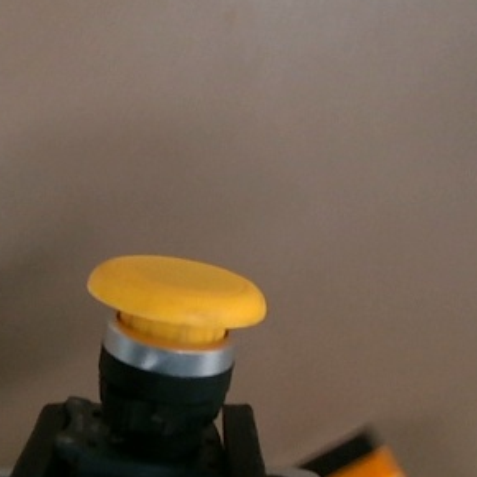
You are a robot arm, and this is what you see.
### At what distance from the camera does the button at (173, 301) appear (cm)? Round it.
The depth is 13cm.

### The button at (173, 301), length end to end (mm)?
Probably 39mm.

